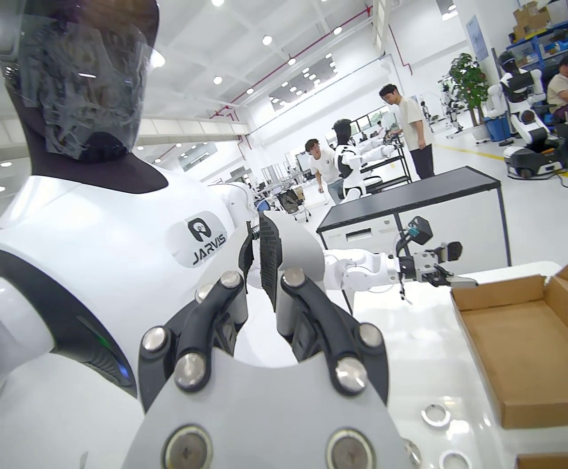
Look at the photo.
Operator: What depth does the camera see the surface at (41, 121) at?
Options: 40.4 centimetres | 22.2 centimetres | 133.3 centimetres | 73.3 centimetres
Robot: 22.2 centimetres
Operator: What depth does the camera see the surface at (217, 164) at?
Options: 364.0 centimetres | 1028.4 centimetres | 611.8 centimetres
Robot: 611.8 centimetres
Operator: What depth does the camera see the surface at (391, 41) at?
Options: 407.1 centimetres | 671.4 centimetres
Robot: 407.1 centimetres
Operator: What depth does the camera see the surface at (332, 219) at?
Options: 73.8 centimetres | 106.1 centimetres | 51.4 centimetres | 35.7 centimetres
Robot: 106.1 centimetres
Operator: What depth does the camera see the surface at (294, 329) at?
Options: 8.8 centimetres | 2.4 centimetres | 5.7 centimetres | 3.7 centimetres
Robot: 8.8 centimetres
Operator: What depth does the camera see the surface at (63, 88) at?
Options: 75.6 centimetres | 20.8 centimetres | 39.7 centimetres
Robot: 20.8 centimetres
